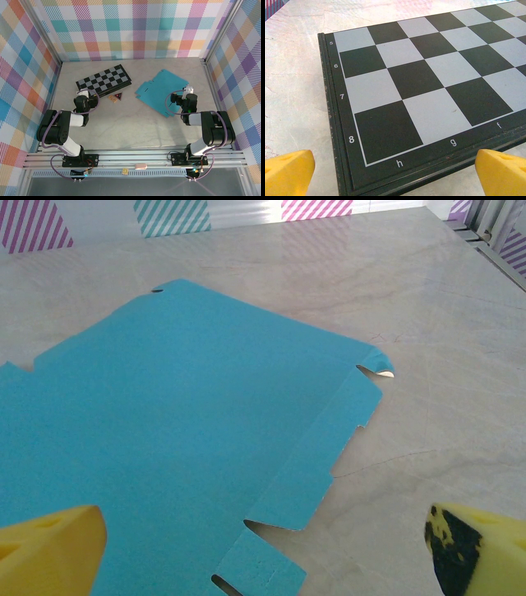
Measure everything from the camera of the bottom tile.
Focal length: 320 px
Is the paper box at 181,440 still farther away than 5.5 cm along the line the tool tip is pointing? yes
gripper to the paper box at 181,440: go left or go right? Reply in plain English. I'd say left.
